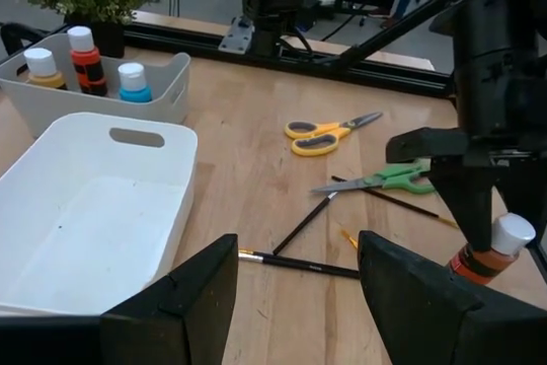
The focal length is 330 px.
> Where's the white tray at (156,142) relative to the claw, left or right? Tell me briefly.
The white tray? left.
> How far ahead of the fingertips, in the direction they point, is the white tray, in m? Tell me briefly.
0.236 m from the fingertips.
